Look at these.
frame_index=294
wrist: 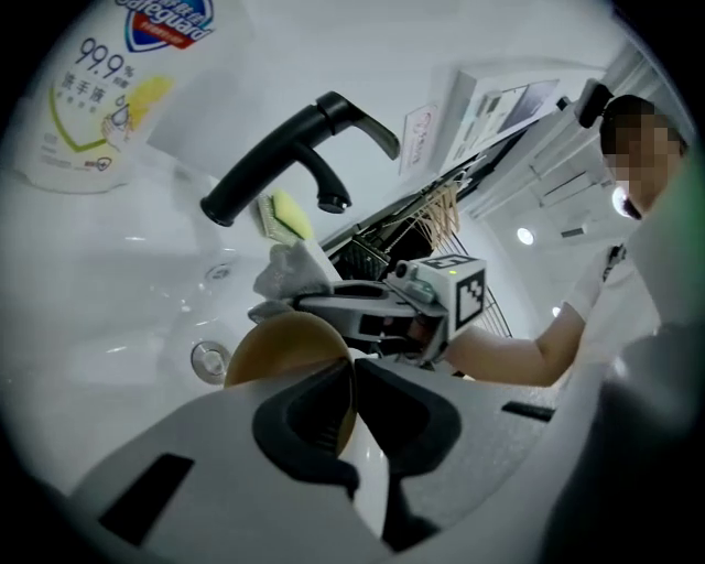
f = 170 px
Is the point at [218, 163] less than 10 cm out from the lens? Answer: No
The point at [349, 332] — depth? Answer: 13.6 cm
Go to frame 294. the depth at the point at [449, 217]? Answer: 80.3 cm
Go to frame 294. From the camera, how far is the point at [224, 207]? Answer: 13.9 cm
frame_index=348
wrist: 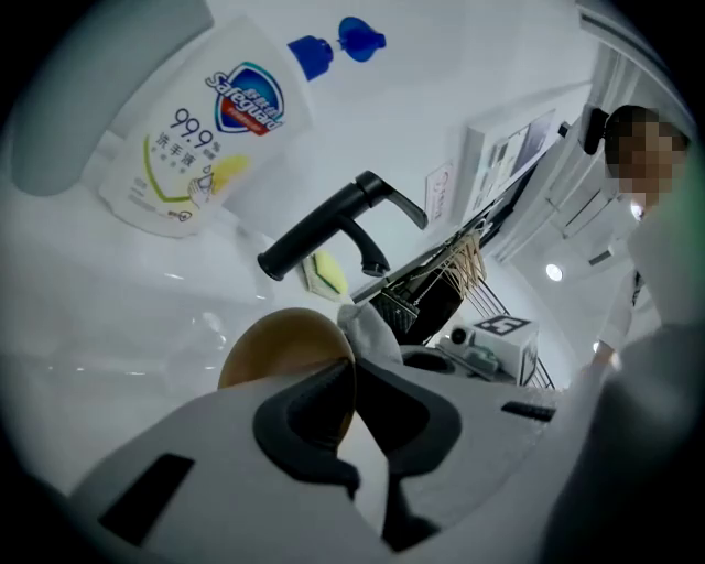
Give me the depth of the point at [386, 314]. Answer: 65.4 cm
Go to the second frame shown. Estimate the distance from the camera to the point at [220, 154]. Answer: 6.9 cm
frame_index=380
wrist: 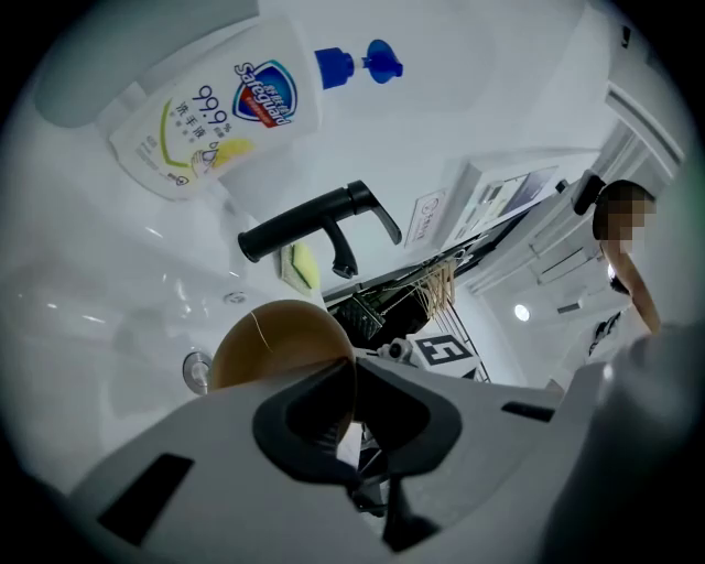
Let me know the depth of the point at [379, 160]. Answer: 27.2 cm
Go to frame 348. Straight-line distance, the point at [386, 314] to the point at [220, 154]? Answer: 66.0 cm
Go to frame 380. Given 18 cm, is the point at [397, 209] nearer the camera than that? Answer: No
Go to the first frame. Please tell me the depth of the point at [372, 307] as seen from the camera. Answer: 13.6 cm
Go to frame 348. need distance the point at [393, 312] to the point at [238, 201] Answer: 61.7 cm
